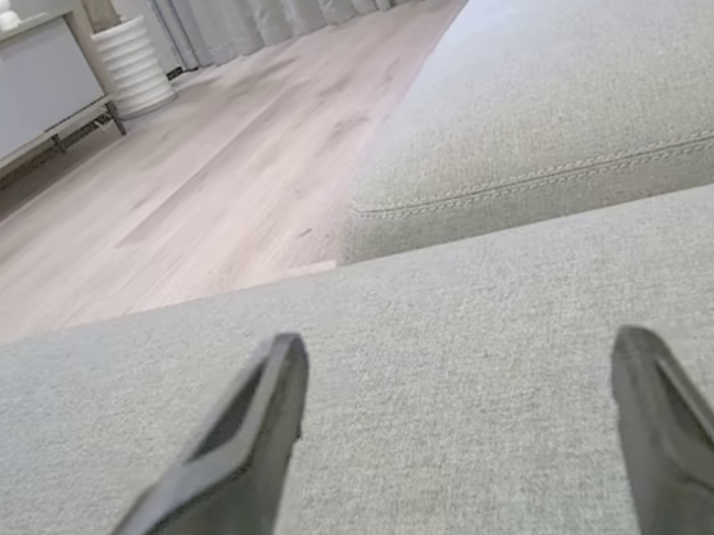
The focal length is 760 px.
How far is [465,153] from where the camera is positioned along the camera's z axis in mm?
532

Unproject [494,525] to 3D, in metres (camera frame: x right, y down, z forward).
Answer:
(0.033, 0.062, 0.178)

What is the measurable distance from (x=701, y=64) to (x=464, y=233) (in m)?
0.195

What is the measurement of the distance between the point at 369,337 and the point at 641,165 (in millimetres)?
267

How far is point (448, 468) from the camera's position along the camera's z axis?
0.202m

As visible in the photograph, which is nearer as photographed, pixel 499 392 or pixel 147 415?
pixel 499 392

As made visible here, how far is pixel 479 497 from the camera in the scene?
188mm

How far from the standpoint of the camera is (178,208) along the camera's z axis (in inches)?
76.64

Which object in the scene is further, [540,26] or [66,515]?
[540,26]

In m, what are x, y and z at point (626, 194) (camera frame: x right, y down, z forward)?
(0.172, -0.047, 0.469)

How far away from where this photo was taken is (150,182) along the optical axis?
2.277 meters

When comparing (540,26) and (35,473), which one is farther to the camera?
(540,26)

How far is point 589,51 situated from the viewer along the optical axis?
569 mm

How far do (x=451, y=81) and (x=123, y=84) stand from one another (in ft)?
9.329

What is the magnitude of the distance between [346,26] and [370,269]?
3.436 meters

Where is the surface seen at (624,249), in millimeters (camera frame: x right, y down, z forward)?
(103, -7, 281)

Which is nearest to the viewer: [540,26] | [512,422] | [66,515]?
[512,422]

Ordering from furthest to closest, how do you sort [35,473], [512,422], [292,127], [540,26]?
[292,127], [540,26], [35,473], [512,422]

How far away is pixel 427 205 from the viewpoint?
525 mm

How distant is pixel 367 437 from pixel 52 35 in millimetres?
2938

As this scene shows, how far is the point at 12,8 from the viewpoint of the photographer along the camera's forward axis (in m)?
3.093

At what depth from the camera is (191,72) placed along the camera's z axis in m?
3.902

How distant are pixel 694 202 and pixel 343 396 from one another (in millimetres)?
173
